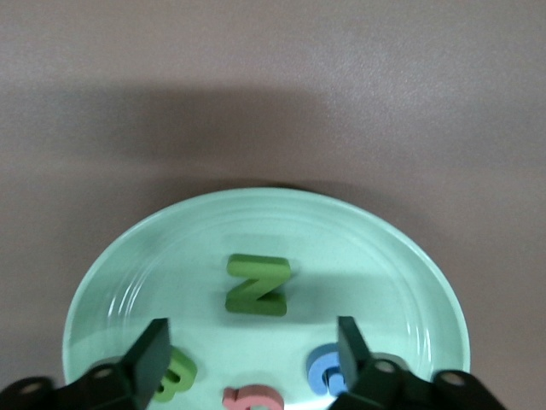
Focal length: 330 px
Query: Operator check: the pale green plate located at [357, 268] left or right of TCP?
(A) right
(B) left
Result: A
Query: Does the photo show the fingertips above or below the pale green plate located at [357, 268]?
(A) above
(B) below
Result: B
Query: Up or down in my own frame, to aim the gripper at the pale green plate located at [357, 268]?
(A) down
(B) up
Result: B
